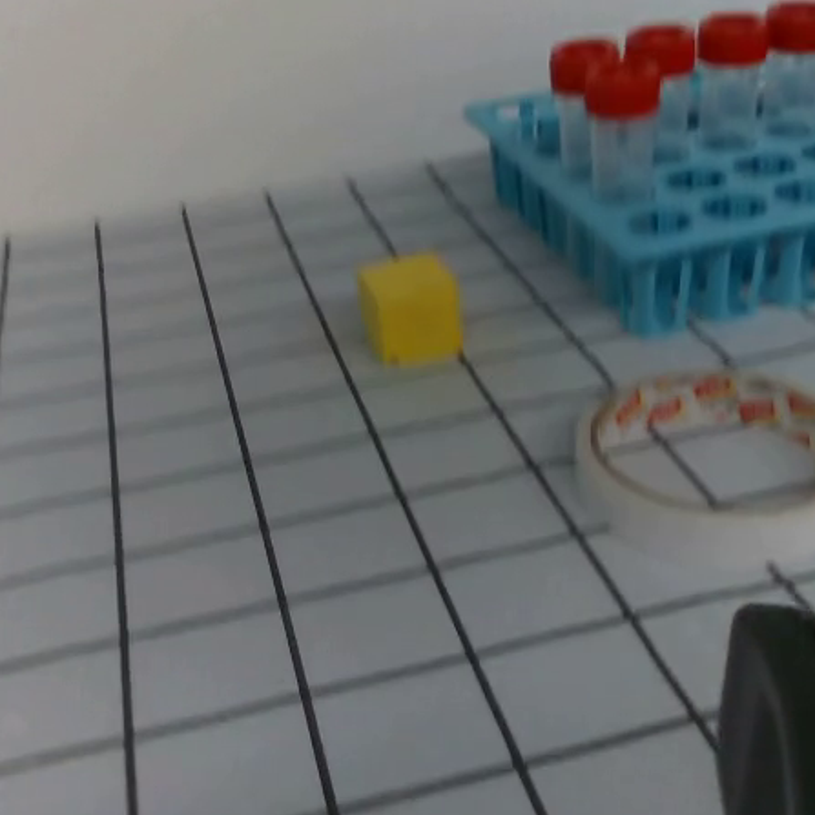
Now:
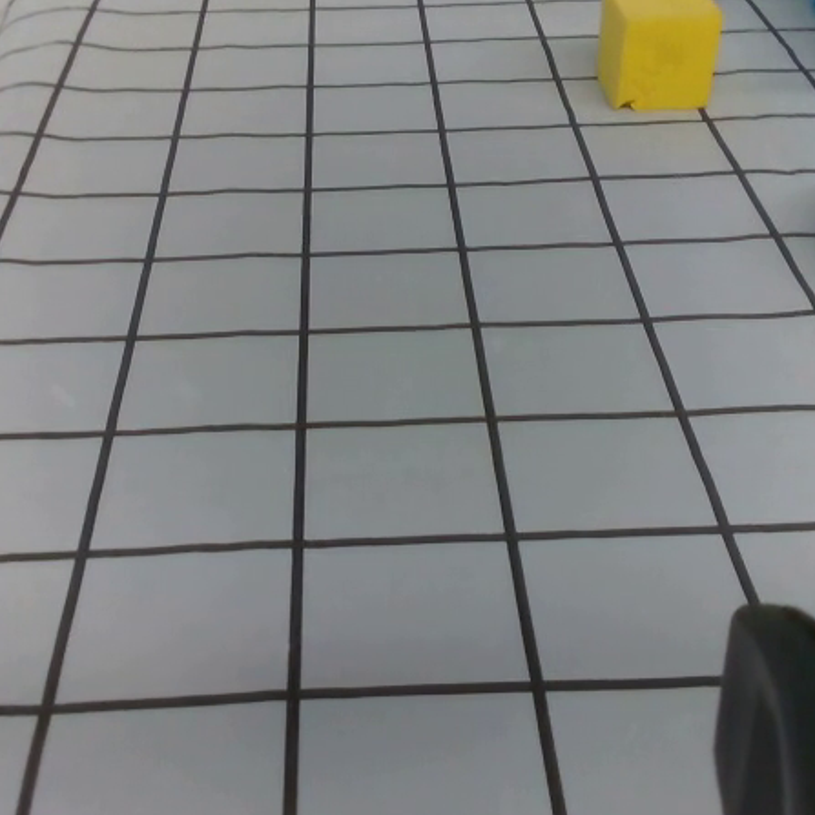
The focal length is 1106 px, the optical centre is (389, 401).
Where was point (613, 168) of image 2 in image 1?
[389, 423]
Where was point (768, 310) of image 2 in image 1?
[534, 541]
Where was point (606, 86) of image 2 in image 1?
[374, 348]
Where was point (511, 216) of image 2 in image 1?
[304, 484]
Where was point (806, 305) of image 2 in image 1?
[565, 530]
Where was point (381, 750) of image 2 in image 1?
out of view
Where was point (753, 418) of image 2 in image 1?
[532, 649]
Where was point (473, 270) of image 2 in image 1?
[275, 545]
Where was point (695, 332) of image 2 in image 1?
[475, 573]
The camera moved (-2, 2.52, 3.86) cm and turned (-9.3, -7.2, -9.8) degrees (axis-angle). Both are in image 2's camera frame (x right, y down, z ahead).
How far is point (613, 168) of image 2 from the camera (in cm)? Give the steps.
In image 1: (389, 423)
Lens distortion: small
Corrected for the turn = (389, 423) rotated by (9.3, 7.2, 9.8) degrees = (541, 254)
Parallax in y = 254 - 168 = 86 px
Pixels from centre = 254 - 401 = -147 px
Depth = (focal length * move down - pixels from centre * move ahead) / parallax = (1106 * 2.52 - (-147) * 3.86) / 86 = (2787.12 - (-567.42)) / 86 = 3354.54 / 86 = 39.0 cm
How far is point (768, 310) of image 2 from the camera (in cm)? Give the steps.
In image 1: (534, 541)
Lens distortion: small
Corrected for the turn = (534, 541) rotated by (9.3, 7.2, 9.8) degrees = (665, 397)
Parallax in x = 665 - 768 = -103 px
Pixels from centre = 665 - 389 = 276 px
Depth = (focal length * move right - pixels from centre * move ahead) / parallax = (1106 * (-2) - 276 * 3.86) / (-103) = (-2212 - 1065.36) / (-103) = -3277.36 / (-103) = 31.8 cm
